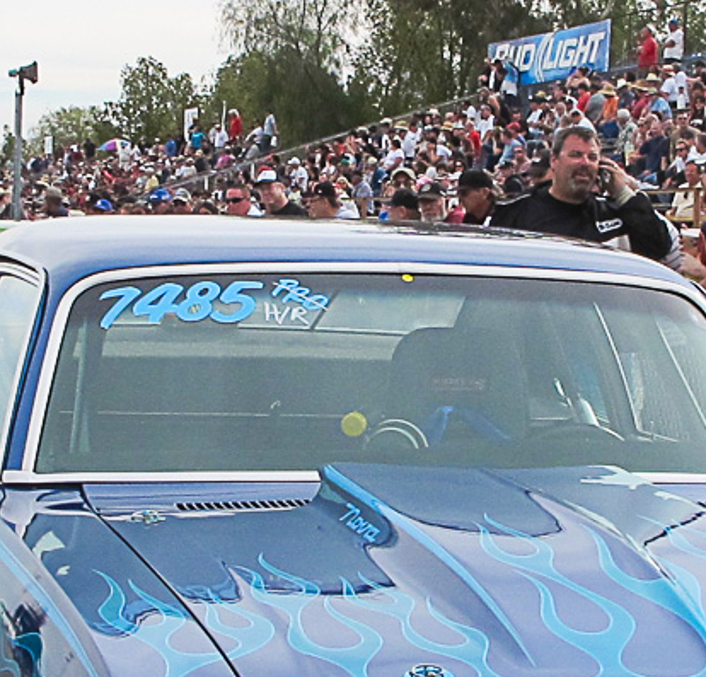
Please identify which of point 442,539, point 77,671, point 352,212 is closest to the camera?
point 77,671

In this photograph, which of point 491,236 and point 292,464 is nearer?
point 292,464

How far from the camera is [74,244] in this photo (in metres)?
4.75

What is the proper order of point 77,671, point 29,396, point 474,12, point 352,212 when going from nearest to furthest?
point 77,671 < point 29,396 < point 352,212 < point 474,12

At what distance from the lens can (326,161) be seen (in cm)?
4645

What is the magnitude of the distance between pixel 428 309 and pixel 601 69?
3522cm

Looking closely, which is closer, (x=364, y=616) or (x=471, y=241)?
(x=364, y=616)

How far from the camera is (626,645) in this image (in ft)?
9.92

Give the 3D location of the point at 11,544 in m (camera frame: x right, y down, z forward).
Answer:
(-0.63, 0.38, 3.77)

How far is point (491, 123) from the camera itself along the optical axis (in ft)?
125

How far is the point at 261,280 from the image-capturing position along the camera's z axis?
4.49 m

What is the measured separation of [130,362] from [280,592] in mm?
1124

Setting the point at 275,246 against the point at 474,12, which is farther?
the point at 474,12

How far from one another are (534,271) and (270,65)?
7669cm

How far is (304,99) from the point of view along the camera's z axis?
80.0m

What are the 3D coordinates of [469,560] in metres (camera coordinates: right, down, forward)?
(0.20, 0.38, 3.43)

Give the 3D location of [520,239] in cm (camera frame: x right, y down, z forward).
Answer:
(42, -25, 498)

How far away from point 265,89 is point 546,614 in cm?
7812

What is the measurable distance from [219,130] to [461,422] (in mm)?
59652

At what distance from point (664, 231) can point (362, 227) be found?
404cm

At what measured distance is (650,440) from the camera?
4445 mm

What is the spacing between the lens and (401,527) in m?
3.65

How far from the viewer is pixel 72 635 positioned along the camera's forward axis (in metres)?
3.13
